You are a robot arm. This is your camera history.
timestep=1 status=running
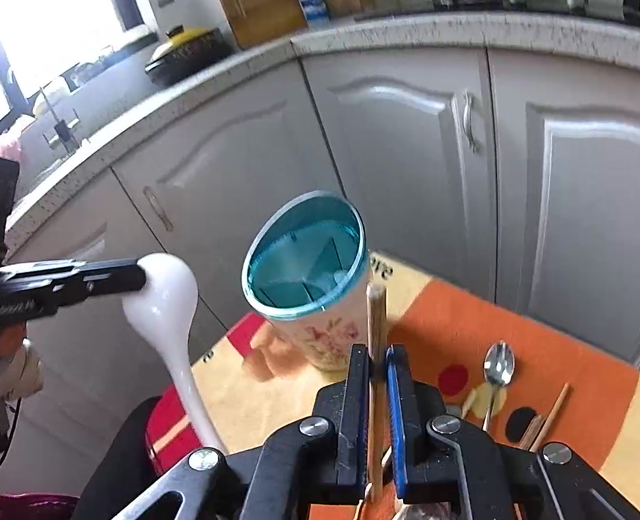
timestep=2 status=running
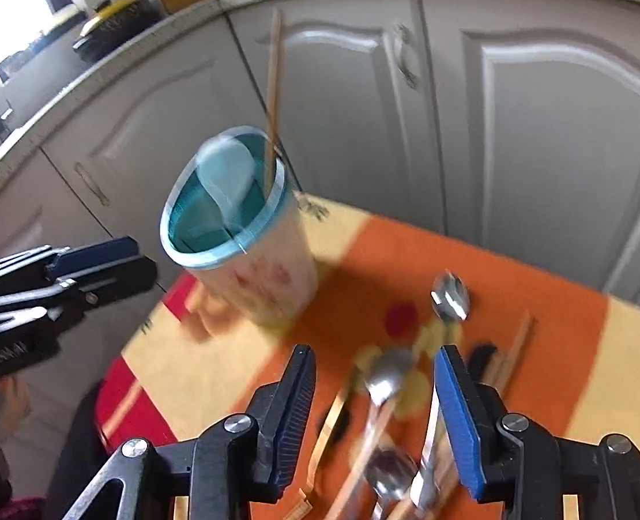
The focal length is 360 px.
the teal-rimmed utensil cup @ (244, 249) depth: 25 cm
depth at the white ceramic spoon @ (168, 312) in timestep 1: 21 cm
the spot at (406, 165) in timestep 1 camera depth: 71 cm
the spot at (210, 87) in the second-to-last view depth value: 61 cm
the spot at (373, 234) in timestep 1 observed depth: 101 cm
